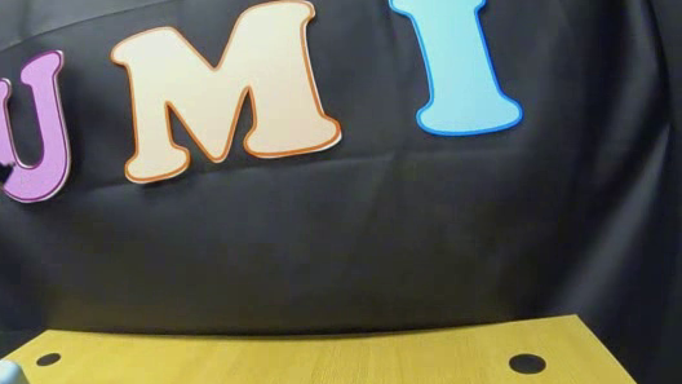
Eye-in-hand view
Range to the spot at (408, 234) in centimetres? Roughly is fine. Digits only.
67
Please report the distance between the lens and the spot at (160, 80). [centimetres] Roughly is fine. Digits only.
65
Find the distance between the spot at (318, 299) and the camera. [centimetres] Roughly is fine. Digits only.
68
